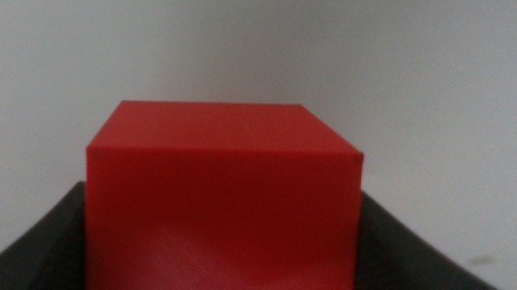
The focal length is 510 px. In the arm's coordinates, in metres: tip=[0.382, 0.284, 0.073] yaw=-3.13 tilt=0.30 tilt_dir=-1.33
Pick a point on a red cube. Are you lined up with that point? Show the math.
Red cube: at (223, 192)
Spot straight below the gripper: (213, 221)
Error right in the image ≈ 0.002 m
Error up in the image ≈ 0.012 m
Image right, in the arm's axes = (cos(yaw), sin(yaw)) = (cos(-3.13), sin(-3.13)) = (-1.000, -0.012)
Image up, in the arm's axes = (-sin(yaw), cos(yaw)) = (0.012, -1.000)
Move = error right × image right + error up × image up = 0.002 × (-1.000, -0.012) + 0.012 × (0.012, -1.000) = (-0.002, -0.012) m
Goal = tip + move = (0.382, 0.284) + (-0.002, -0.012) = (0.380, 0.272) m
Length of the move = √((-0.002)² + (-0.012)²) = 0.012 m
Lined up (within 0.02 m)? 0.012 < 0.02, so yes
